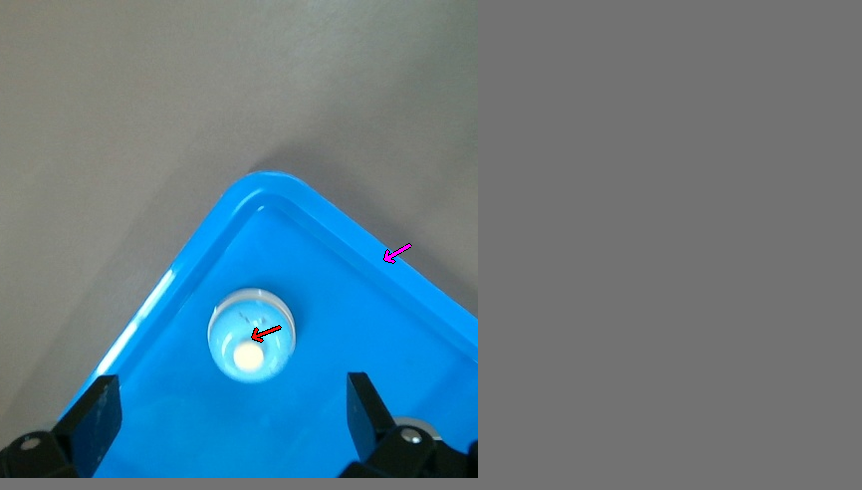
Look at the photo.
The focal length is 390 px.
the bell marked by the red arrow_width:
6.1 centimeters.
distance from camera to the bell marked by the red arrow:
25.0 centimeters.
